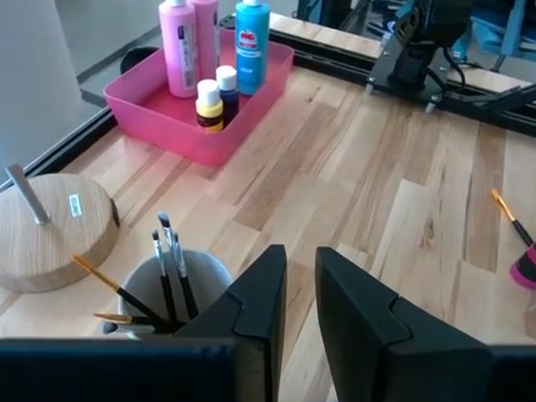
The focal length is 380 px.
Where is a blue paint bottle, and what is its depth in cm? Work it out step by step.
Position in the image: (254, 11)
Endpoints: (235, 42), (266, 44)
Size in the image = √((266 − 235)² + (44 − 42)²) = 31 px
True size ≈ 4.7 cm
Depth = focal length × true size ÷ size in the image = 380 × 4.7 ÷ 31 = 57.6 cm
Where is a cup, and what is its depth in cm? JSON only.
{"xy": [209, 275], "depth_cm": 29.9}
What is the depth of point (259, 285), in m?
0.08
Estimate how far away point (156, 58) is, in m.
0.57
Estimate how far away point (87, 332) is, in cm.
35.5
